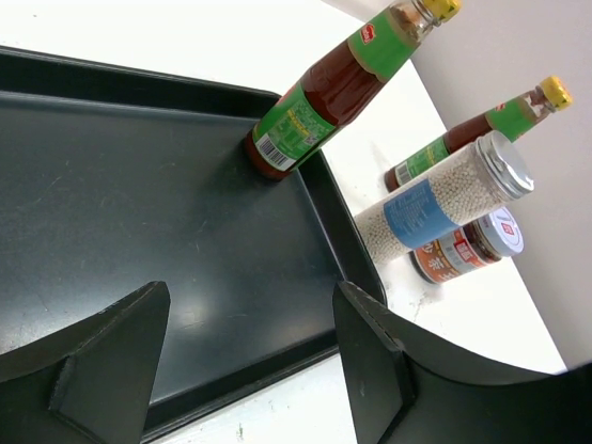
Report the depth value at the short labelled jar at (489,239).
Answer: Looks like 0.399 m.
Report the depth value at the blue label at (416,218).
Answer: Looks like 0.366 m.
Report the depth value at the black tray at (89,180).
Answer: Looks like 0.269 m.
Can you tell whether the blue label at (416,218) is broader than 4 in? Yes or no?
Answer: no
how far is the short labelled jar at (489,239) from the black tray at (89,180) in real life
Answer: Around 0.358 m, point to point.
